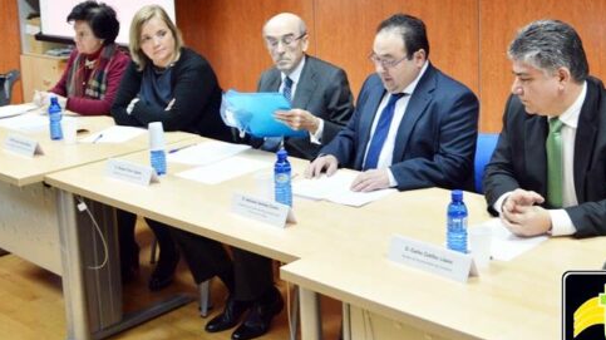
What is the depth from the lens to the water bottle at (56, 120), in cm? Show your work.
Edges: (53, 94), (56, 140)
Physical size parallel to the image plane ~ 19.6 cm
Size in pixels = sqrt((56 - 53)**2 + (140 - 94)**2) = 46 px
Focal length ~ 880 px
Distance from the camera = focal length * physical size / size in pixels = 880 * 19.6 / 46 = 375.0 cm
